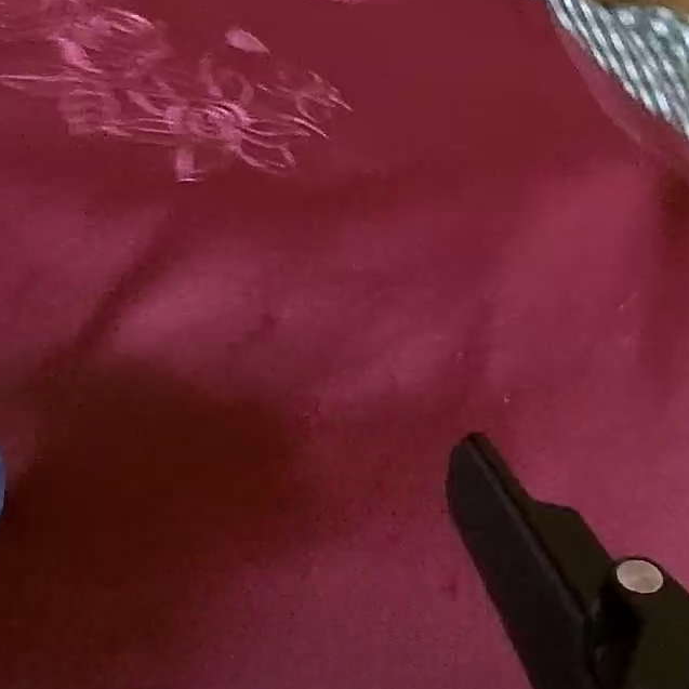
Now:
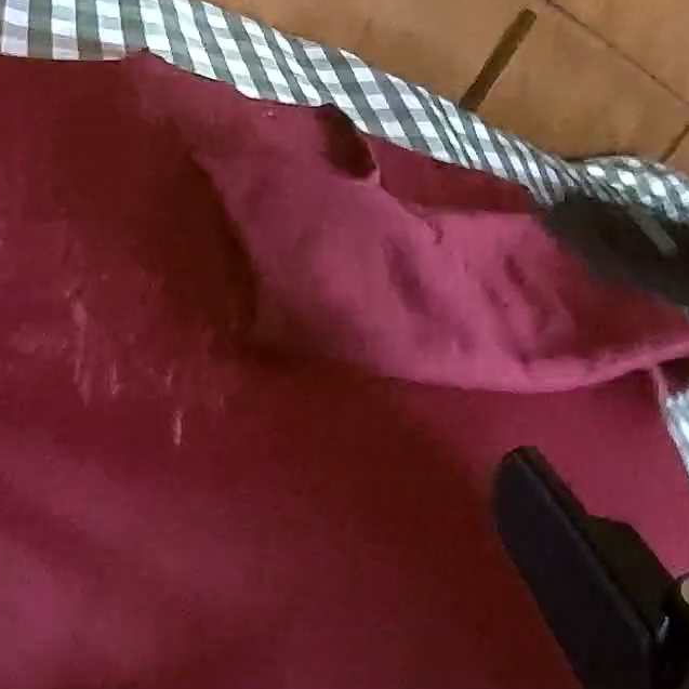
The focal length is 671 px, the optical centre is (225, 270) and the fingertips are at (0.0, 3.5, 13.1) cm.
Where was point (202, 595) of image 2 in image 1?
[203, 339]
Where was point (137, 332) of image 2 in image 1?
[138, 70]
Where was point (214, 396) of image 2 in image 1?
[226, 134]
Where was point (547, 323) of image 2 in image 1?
[582, 122]
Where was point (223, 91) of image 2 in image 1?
out of view
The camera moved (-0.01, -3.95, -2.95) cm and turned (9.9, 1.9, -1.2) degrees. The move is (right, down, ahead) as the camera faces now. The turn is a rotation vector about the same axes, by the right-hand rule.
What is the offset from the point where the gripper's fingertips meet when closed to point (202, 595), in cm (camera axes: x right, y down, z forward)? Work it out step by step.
Match in image 1: (203, 339)
Lens distortion: too large to triangulate
Estimated depth: about 15.4 cm
Right of the camera: about -0.6 cm
Down from the camera: about 8.1 cm
From the fingertips = (right, down, depth) - fingertips = (-0.6, 8.1, 15.4) - (0.0, 3.5, 13.1) = (-0.6, 4.6, 2.3) cm
Between the fingers? no
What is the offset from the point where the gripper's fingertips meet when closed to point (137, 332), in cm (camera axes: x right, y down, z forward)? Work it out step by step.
Match in image 1: (138, 70)
Lens distortion: small
Without the rotation = (138, 70) rotated by (-9.9, -1.9, 1.2) degrees = (122, 189)
Parallax in y = 189 - 332 = -143 px
Pixels from centre = 189 - 270 = -81 px
Depth = (focal length * move down - pixels from centre * move ahead) / parallax = (671 * (-3.95) - (-81) * (-2.95)) / (-143) = (-2650.45 - 238.95) / (-143) = -2889.4 / (-143) = 20.2 cm
Right of the camera = (x - centre x) * depth / focal length = (137 - 225) * 20.2 / 671 = -2.6 cm
Down from the camera = (y - centre y) * depth / focal length = (332 - 270) * 20.2 / 671 = 1.9 cm
From the fingertips = (right, down, depth) - fingertips = (-2.6, 1.9, 20.2) - (0.0, 3.5, 13.1) = (-2.6, -1.6, 7.1) cm
Between the fingers? no
